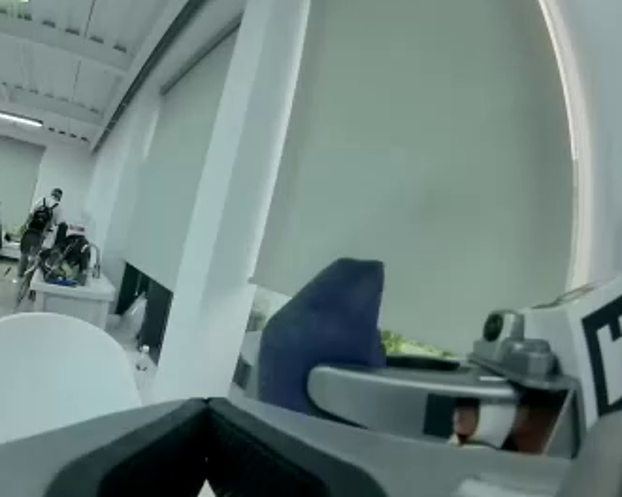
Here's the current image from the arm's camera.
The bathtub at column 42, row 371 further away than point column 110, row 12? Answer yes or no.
No.

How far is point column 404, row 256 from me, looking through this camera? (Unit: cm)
63.4

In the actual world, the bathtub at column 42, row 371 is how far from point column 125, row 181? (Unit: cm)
170.8

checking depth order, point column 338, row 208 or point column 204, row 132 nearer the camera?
point column 338, row 208

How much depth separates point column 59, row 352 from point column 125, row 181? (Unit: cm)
107.5

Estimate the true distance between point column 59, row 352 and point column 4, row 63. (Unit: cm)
362.9

